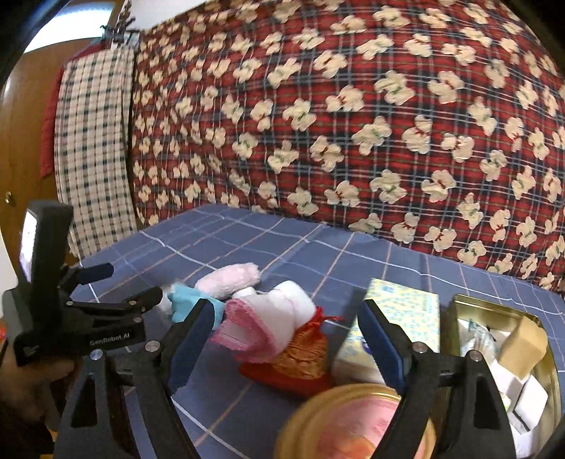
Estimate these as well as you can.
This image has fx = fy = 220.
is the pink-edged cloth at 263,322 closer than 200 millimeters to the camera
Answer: Yes
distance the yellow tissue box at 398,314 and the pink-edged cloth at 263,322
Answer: ~133 millimeters
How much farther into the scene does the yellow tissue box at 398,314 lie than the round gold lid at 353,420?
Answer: ~85 millimeters
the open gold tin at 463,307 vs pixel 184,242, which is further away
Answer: Pixel 184,242
